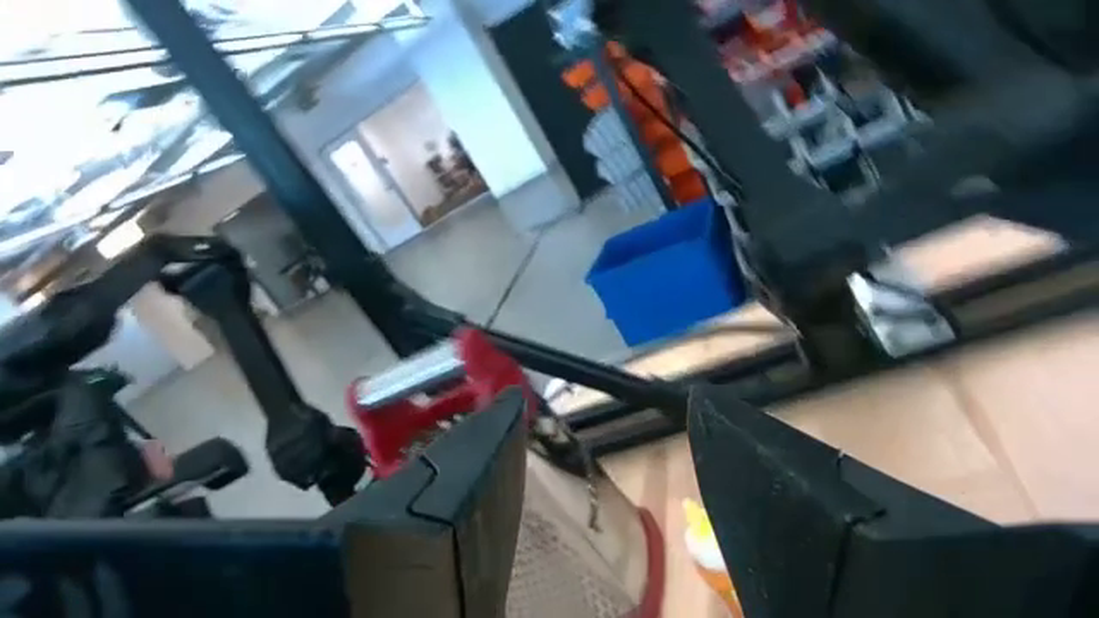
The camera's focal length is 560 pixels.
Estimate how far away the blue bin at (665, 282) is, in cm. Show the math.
Real span ≈ 55.1 cm
Opposite edges: (602, 304), (731, 247)
Span in pixels = √((731 - 602)² + (304 - 247)²) = 141 px
Distance = focal length · real span / span in pixels = 560 · 55.1 / 141 = 218.8 cm
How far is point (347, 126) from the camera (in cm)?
500.4
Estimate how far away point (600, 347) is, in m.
2.492
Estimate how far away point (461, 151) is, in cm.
501.7
